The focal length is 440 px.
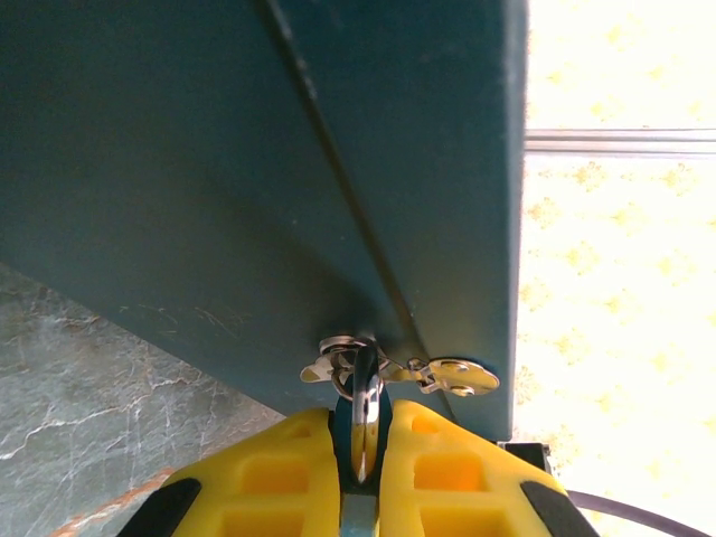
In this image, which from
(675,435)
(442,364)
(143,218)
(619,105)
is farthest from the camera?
(619,105)

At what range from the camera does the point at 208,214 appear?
2.56 inches

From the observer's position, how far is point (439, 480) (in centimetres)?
7.1

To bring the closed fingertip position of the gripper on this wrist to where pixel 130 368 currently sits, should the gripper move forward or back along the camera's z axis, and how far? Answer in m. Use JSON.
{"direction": "forward", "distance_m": 0.030}

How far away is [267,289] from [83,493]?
8.6 centimetres

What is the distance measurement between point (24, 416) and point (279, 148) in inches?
3.70

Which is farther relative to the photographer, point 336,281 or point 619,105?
point 619,105

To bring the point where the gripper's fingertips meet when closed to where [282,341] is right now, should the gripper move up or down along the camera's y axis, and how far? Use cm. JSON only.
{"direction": "up", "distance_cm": 1.8}

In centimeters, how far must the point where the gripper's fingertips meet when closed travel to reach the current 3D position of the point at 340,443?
1.7

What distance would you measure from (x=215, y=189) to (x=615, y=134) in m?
0.803

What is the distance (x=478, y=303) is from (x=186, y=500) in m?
0.051

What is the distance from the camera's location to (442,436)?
7.7 centimetres

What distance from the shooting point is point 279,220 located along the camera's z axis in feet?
0.208

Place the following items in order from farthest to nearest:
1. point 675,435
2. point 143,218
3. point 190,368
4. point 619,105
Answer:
point 619,105 → point 675,435 → point 190,368 → point 143,218

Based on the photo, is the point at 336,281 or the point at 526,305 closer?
the point at 336,281

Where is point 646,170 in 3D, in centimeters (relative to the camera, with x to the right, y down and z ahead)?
(46.6, -15.7, 69.1)

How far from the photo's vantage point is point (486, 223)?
54 millimetres

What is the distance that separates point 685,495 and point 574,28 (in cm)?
60.0

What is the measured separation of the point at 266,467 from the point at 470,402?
0.205 ft

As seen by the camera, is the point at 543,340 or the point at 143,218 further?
the point at 543,340

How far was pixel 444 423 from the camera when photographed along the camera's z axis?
81 millimetres

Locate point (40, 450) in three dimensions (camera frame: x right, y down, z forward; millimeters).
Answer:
(-74, 43, 103)

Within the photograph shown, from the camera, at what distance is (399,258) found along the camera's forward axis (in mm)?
64

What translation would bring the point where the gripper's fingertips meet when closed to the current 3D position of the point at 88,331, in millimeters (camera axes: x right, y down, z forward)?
(-68, -19, 17)

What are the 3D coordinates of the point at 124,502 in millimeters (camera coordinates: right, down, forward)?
(-67, 68, 128)

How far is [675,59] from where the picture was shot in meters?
0.561

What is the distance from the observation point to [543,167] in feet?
2.472
